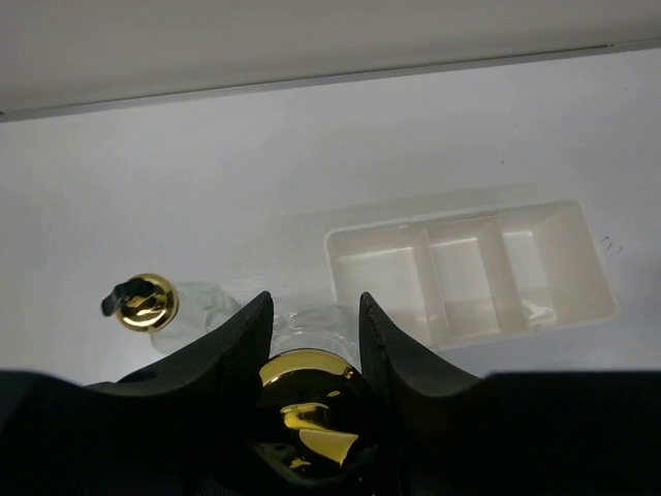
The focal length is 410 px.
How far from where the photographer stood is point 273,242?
519 millimetres

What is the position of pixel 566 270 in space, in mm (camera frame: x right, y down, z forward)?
(282, 22, 481)

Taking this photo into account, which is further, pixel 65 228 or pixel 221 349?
pixel 65 228

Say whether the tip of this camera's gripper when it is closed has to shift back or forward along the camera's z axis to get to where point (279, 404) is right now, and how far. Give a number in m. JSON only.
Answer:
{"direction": "back", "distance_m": 0.060}

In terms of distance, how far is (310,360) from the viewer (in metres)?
0.098

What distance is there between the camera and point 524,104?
589mm

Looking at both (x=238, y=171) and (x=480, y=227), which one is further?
(x=238, y=171)

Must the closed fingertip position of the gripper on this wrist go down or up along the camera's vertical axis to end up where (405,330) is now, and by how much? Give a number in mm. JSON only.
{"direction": "down", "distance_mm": 79}

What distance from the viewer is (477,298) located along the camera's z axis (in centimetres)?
50.5

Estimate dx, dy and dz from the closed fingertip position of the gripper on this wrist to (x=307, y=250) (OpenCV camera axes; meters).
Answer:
(-0.024, -0.018, 0.368)

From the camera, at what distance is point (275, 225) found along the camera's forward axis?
52.5 cm

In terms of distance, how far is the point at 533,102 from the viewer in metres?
0.591

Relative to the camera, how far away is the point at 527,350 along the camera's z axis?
1.622 ft

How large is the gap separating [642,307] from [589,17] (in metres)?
0.411

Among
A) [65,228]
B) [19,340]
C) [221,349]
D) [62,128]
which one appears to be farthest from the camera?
[62,128]

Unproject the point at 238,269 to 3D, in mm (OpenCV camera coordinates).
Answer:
(-116, 22, 508)

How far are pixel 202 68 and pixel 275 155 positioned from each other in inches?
6.08

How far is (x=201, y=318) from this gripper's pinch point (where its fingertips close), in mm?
173

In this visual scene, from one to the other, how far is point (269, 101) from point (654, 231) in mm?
558

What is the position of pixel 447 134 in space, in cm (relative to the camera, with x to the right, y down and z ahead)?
(16.5, -16.5, 57.1)

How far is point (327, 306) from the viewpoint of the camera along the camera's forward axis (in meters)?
0.493

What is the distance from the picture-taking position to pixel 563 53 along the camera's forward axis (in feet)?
2.054

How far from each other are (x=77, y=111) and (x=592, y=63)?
0.763 metres

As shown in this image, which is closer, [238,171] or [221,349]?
[221,349]

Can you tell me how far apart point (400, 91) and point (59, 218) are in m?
0.494

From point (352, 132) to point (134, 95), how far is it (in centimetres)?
31.6

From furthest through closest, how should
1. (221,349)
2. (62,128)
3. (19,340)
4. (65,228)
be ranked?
(62,128) → (65,228) → (19,340) → (221,349)
